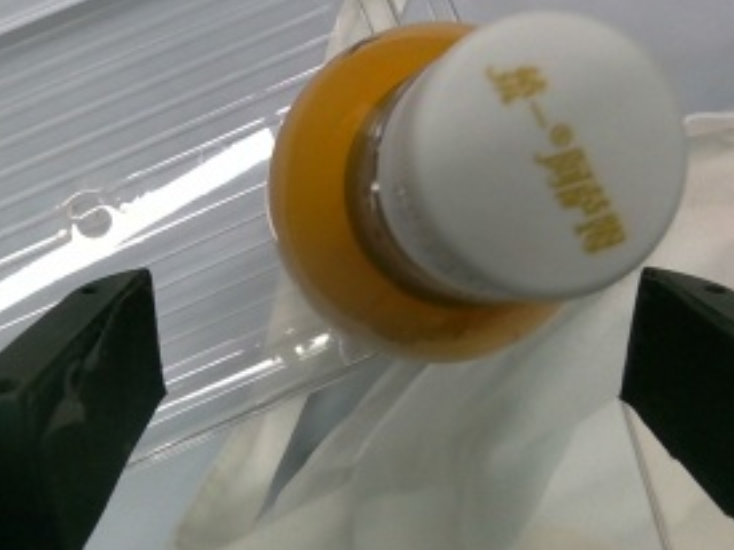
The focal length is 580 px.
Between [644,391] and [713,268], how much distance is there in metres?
0.100

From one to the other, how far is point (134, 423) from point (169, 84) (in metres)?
0.163

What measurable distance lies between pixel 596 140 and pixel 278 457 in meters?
0.169

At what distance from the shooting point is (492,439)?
0.172 metres

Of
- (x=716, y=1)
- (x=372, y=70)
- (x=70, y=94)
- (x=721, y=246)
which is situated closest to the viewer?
(x=372, y=70)

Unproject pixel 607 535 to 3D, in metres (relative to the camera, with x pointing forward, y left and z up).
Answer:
(0.249, -0.100, -0.109)

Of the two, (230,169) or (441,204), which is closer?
(441,204)

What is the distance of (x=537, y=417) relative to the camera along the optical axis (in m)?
0.174

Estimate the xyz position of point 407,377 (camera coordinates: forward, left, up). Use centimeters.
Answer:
(16.9, -1.1, -3.0)

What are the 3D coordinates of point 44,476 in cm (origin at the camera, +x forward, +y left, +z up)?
(6.3, 3.6, -2.3)

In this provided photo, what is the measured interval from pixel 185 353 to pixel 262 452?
0.048 m

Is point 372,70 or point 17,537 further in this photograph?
point 372,70

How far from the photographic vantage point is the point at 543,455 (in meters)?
0.178

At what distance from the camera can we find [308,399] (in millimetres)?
228

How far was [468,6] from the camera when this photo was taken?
228 mm

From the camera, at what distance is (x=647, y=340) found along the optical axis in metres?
0.094

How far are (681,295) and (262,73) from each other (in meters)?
0.176

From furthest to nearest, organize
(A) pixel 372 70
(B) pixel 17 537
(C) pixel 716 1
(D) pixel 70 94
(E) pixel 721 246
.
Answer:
(C) pixel 716 1 → (D) pixel 70 94 → (E) pixel 721 246 → (A) pixel 372 70 → (B) pixel 17 537

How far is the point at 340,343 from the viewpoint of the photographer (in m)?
0.228

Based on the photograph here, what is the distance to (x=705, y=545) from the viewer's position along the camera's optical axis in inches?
9.80

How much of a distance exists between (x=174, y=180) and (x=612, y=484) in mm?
217

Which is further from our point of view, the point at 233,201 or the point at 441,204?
the point at 233,201

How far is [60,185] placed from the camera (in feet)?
0.689
